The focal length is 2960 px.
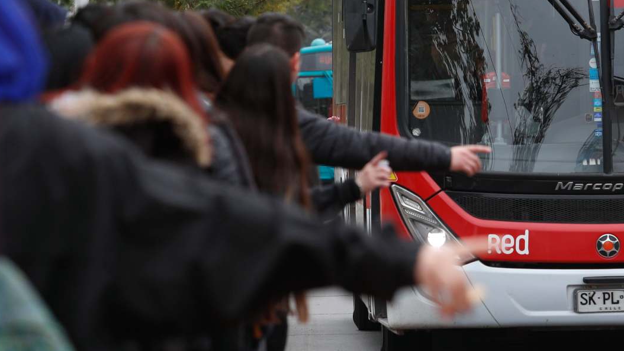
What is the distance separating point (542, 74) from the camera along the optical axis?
17.2 m

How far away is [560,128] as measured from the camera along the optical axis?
17.2m

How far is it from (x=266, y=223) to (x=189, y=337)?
48cm

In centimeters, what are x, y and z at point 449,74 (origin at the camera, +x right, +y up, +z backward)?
(81, 59, -1742)

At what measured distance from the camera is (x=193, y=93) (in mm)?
6691

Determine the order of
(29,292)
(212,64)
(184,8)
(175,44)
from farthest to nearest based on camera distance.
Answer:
(184,8) > (212,64) > (175,44) > (29,292)

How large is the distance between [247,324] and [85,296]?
11.0ft

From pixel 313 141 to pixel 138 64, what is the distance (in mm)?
4631

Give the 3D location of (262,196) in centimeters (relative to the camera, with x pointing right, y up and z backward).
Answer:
(-9, -4, -536)

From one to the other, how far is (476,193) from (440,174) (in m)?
0.23

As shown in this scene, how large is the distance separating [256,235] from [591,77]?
1229 centimetres

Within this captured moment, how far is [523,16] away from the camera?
17343mm

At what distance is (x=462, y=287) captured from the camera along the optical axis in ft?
16.8

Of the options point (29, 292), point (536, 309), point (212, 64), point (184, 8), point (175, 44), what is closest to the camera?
point (29, 292)

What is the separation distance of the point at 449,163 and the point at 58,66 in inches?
134

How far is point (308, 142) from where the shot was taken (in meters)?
11.0

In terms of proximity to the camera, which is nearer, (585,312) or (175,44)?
(175,44)

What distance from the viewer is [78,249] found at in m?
4.83

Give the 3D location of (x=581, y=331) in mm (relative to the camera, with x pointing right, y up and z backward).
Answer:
(2036, -1176, -22335)

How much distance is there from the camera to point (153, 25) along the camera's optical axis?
21.9 feet

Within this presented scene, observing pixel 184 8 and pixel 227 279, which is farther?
pixel 184 8

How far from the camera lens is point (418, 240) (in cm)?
1698
